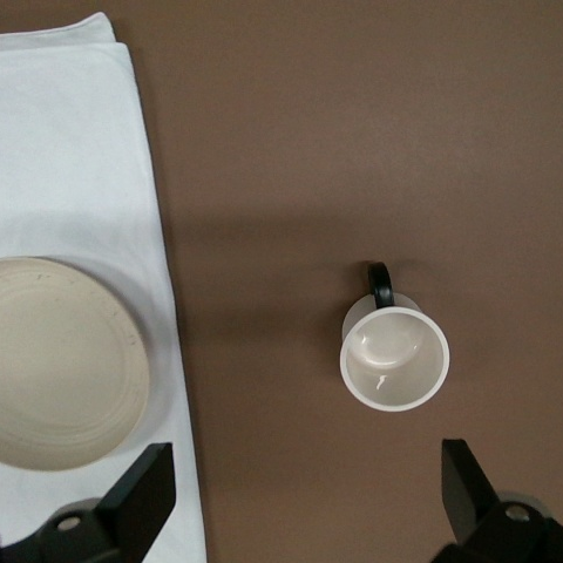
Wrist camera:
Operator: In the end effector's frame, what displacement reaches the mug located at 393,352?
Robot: Right 72 mm; down 49 mm; forward 309 mm.
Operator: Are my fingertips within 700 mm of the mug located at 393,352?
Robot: Yes.
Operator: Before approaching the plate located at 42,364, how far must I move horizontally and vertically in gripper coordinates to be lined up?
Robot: Left 295 mm; down 60 mm.
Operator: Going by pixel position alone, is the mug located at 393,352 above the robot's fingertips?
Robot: Yes.
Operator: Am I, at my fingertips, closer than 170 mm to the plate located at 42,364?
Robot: No.
